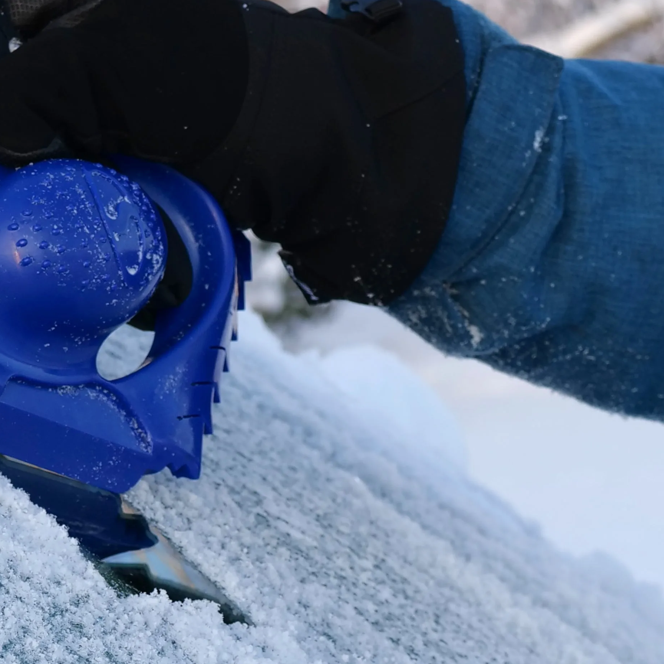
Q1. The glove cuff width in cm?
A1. 11.1 centimetres

